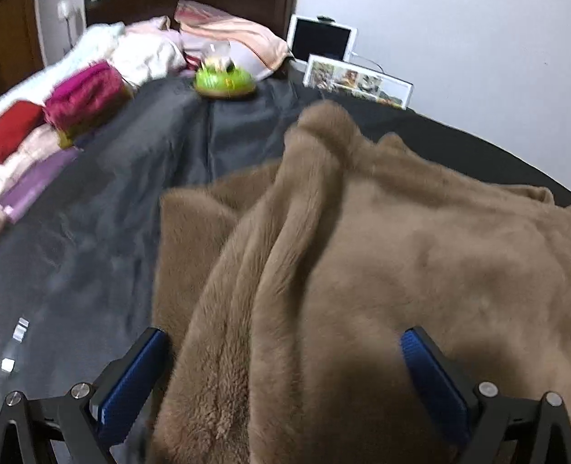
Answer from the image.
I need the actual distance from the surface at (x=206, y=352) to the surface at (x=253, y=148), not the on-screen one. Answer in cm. About 18.5cm.
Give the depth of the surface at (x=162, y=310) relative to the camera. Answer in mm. I'd estimate 114mm.
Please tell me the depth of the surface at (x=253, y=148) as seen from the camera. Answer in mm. Somewhere near 234mm.
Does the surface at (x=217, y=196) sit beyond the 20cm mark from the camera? No
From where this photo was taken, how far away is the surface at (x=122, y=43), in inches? It's 33.5in away.
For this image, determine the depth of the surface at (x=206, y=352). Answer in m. About 0.087m from the camera.
